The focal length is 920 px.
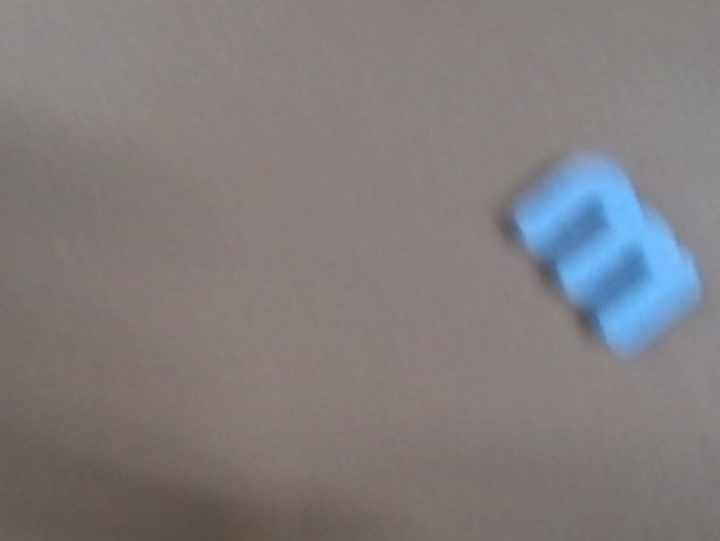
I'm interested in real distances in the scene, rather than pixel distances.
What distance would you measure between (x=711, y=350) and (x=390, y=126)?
87mm

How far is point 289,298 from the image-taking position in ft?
0.670

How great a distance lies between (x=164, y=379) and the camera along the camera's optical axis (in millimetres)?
204

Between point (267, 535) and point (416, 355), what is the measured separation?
2.13 inches

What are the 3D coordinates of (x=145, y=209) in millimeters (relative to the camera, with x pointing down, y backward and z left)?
(-13, -201, 48)

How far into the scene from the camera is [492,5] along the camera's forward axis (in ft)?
0.662

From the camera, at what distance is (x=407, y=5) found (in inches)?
7.91

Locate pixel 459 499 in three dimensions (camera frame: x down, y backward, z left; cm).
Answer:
(5.3, -20.9, -2.3)

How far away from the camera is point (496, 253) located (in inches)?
8.10

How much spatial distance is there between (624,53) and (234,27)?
8.3 centimetres

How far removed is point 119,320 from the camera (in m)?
0.203

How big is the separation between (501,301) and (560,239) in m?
0.018

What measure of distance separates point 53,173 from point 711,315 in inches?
5.86

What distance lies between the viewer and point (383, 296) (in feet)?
0.673

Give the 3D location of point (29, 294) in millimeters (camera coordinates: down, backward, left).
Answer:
(5, -201, 75)

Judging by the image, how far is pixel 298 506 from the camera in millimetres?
208

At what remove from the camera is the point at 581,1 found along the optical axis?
203 millimetres

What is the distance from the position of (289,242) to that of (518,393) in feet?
0.202
